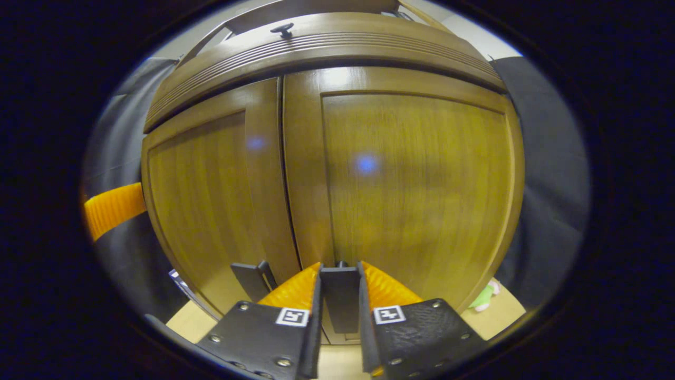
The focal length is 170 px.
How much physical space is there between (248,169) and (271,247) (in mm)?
78

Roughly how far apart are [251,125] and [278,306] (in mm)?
141

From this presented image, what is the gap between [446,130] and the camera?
10.4cm

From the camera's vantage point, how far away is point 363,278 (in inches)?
4.15

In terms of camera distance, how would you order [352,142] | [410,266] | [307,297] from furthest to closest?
[410,266] → [352,142] → [307,297]

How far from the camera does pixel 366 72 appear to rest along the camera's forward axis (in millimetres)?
95

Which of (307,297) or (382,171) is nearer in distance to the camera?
(307,297)

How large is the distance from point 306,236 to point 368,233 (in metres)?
0.049

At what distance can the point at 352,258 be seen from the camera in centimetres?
13.6

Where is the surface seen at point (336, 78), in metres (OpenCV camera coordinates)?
(0.000, -0.098, 0.097)

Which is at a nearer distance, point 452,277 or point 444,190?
point 444,190

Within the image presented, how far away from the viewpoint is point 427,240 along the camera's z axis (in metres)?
0.130

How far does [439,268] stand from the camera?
139 mm

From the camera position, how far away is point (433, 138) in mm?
107

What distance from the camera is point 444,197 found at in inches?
4.66

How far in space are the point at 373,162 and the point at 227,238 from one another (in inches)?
6.17

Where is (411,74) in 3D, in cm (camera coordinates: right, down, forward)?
(6.0, -11.0, 9.3)

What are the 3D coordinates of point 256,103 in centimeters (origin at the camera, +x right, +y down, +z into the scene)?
(-6.3, -8.1, 10.3)

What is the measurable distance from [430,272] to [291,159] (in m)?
0.179

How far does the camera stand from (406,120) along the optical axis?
0.104 meters

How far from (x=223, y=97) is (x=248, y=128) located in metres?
0.053

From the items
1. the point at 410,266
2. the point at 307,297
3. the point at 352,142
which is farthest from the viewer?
the point at 410,266

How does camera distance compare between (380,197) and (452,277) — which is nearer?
(380,197)
